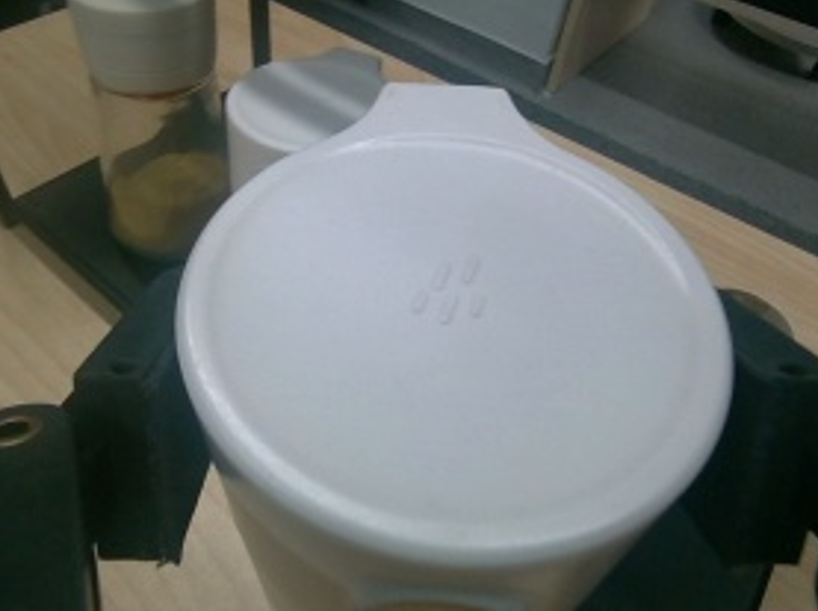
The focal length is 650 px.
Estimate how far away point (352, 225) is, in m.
0.085
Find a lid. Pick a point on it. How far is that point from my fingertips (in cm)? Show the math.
Where the fingertips would meet: pixel (416, 294), depth ≈ 11.2 cm
Lid: pixel (456, 352), depth ≈ 7.3 cm
Ahead = object depth − fingertip depth = 7.3 − 11.2 = -3.9 cm
Right of the fingertips ≈ 0.1 cm
Down from the fingertips ≈ 0.4 cm
Total distance = √(ahead² + right² + down²) = √((-3.9)² + 0.1² + 0.4²) = 3.9 cm
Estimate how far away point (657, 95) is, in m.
1.828
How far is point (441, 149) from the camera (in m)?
0.099
